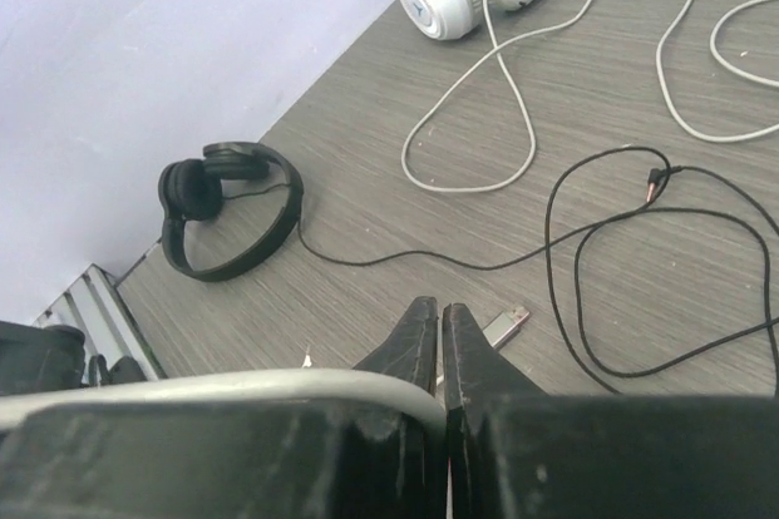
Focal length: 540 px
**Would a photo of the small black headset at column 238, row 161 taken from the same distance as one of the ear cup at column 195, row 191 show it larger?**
Yes.

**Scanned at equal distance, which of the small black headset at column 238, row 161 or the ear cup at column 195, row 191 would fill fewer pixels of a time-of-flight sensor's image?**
The ear cup.

